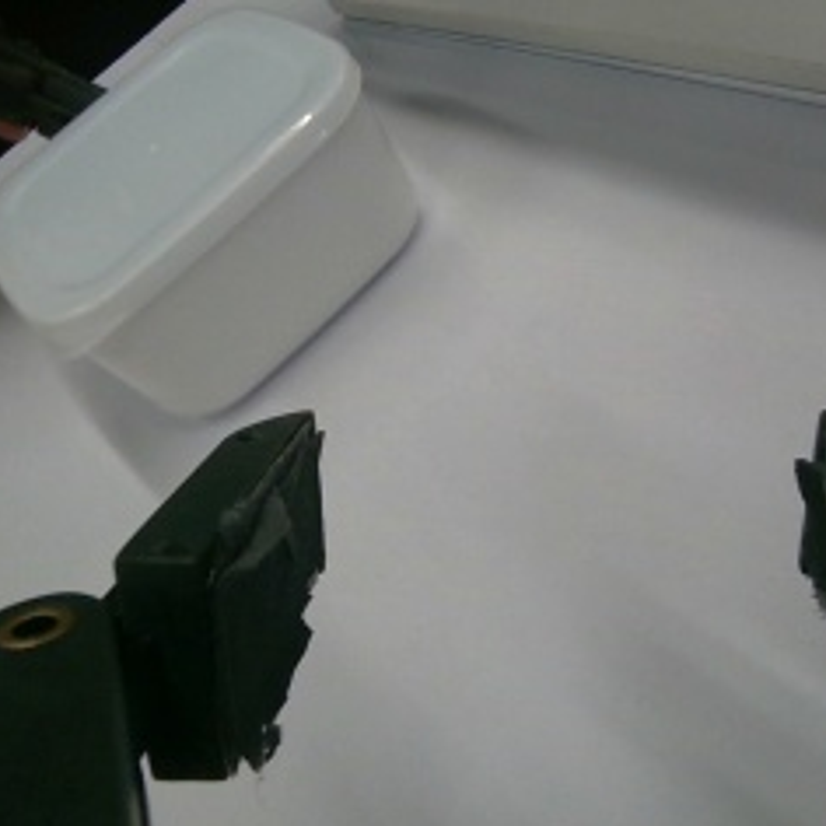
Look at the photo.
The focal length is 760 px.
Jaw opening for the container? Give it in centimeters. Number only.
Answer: 11.3
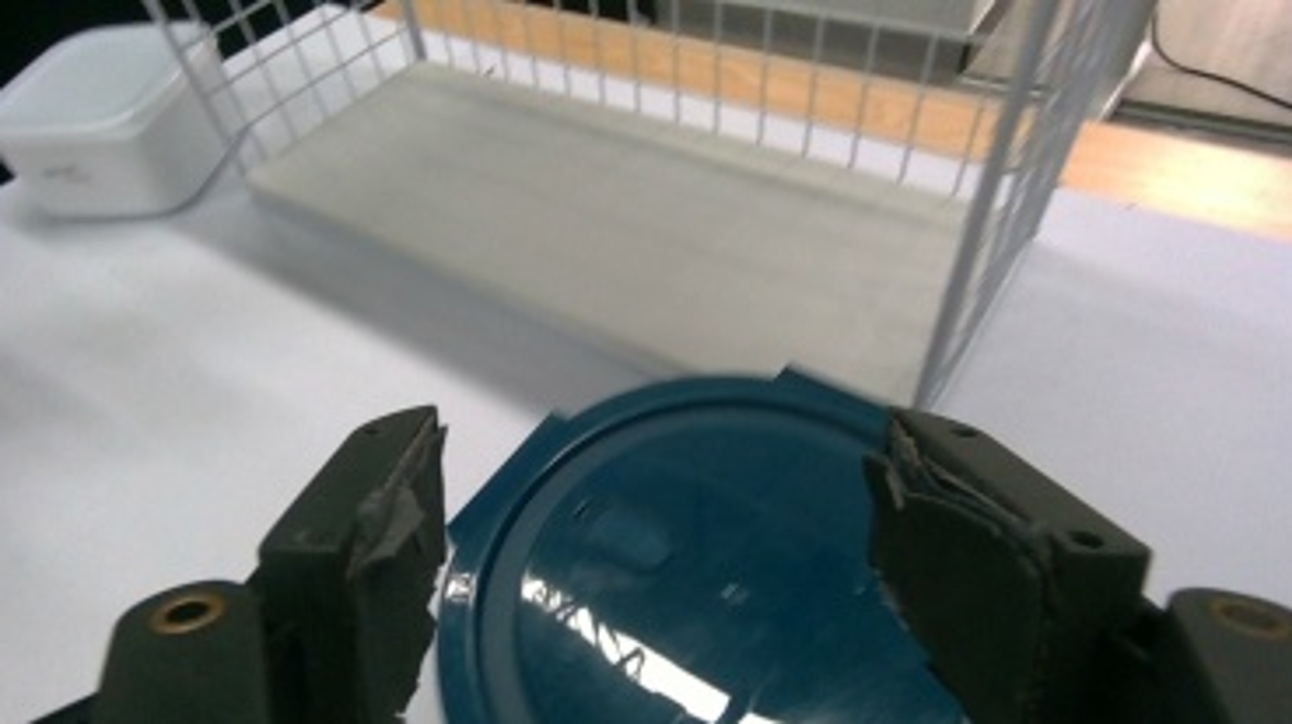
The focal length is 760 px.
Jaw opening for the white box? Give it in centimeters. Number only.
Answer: 11.8
